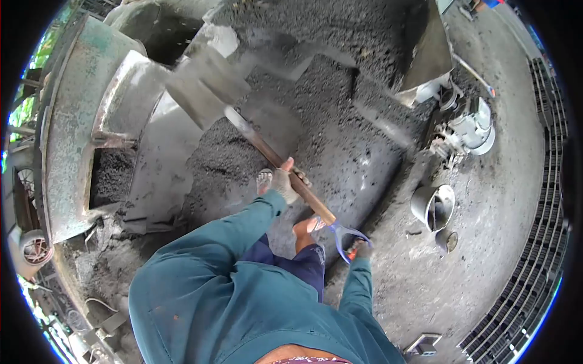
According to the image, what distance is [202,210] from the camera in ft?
4.570

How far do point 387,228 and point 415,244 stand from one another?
11.92 inches

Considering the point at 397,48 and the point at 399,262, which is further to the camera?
the point at 399,262

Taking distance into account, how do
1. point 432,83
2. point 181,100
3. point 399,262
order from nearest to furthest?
point 181,100, point 432,83, point 399,262

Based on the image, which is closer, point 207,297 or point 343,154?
point 207,297

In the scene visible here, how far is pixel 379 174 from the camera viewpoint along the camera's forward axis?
3.853 ft

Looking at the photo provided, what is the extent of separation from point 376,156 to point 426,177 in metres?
0.381

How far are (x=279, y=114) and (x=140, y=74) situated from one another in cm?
92.1

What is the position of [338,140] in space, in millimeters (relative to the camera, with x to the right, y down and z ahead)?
(330, -287, 1195)

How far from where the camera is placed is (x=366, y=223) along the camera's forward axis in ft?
3.946

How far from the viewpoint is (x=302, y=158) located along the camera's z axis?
1.250m

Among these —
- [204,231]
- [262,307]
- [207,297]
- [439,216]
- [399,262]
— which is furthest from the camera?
[399,262]

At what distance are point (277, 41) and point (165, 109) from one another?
0.853 m

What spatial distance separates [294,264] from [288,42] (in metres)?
1.275

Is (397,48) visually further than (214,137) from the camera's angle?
No

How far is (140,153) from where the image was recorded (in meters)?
0.774

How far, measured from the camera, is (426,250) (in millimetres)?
999

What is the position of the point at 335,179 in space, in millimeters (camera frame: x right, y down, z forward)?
(305, -31, 1227)

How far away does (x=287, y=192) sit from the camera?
1.814ft

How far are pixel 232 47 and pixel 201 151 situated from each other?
0.759m

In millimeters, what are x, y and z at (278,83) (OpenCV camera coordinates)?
(-78, -717, 1200)

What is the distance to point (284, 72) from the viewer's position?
1124 millimetres

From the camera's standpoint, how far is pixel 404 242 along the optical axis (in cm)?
101.1
